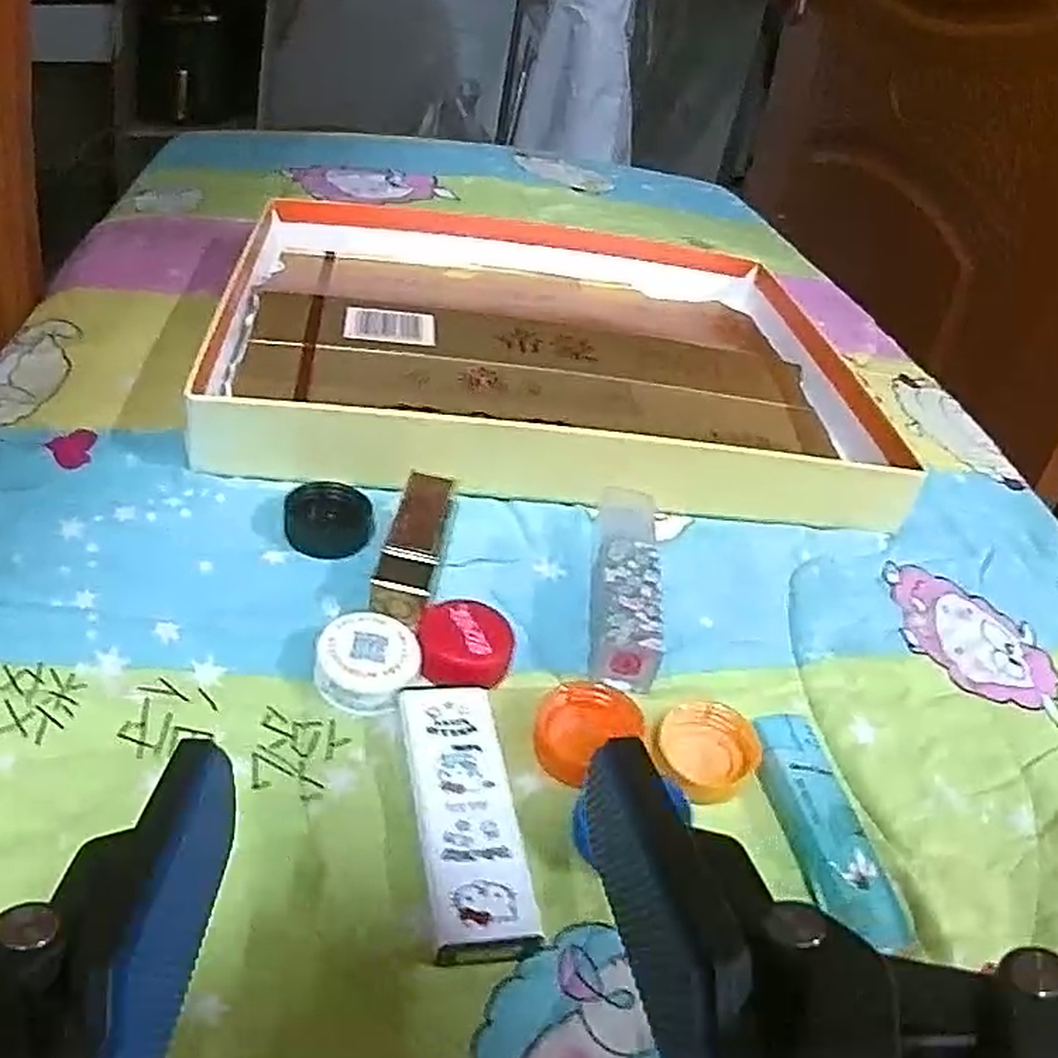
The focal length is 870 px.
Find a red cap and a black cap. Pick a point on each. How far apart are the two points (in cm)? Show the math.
Red cap: pixel (466, 639), depth ≈ 25.3 cm
Black cap: pixel (326, 519), depth ≈ 28.8 cm
Gap across the image ≈ 5.7 cm
Depth gap = 28.8 - 25.3 = 3.5 cm
Distance = √(gap across the image² + depth gap²) = √(5.7² + 3.5²) = 6.7 cm
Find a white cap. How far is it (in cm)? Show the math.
Pixel: (367, 658)
Edge pixels: (313, 663), (421, 663)
Apparent span = 421 - 313 = 108 px
True span ≈ 3.0 cm
Distance from the camera = focal length · true span / apparent span = 870 · 3.0 / 108 = 24.2 cm
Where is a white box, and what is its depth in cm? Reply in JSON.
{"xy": [470, 823], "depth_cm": 20.5}
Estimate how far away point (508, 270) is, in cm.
49.4
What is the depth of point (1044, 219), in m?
0.620
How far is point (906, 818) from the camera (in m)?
0.223
